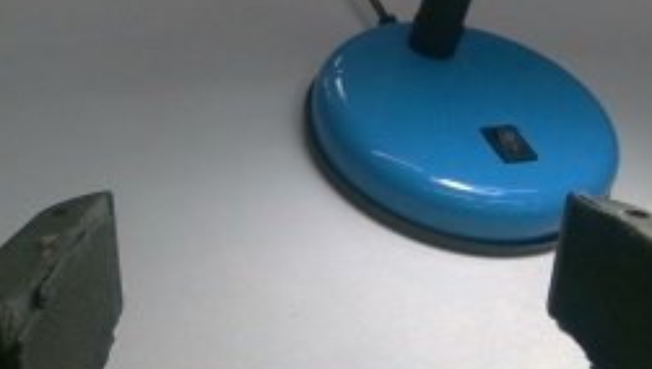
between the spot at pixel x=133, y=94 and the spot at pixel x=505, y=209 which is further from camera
the spot at pixel x=133, y=94
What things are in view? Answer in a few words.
Blue lamp-like base, cord, gripper fingers, pale surface
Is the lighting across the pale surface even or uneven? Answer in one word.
Uneven
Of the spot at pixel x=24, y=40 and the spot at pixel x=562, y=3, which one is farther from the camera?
the spot at pixel x=562, y=3
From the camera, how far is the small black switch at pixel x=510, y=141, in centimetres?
23.7 cm
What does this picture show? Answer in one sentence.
A round, glossy blue base with a black switch and a dark stem, likely a desk lamp's, sits on a pale surface in front of two dark gripper fingers.
